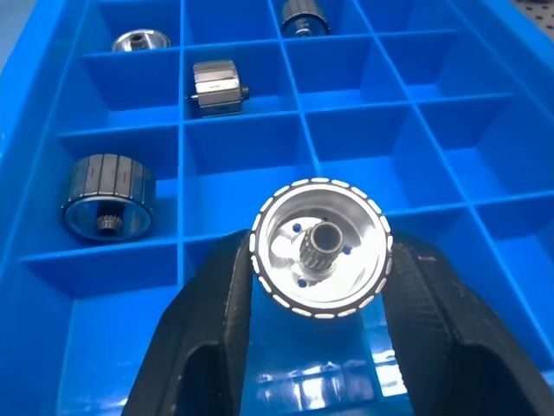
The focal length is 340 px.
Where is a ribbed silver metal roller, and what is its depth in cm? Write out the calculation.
Position in the image: (110, 191)
Endpoints: (103, 240), (114, 154)
Apparent size = √((114 - 103)² + (240 - 154)²) = 87 px
Real size ≈ 3.4 cm
Depth = focal length · real size / apparent size = 340 · 3.4 / 87 = 13.3 cm
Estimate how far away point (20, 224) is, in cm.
10.3
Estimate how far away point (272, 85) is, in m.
0.19
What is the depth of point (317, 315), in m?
0.09
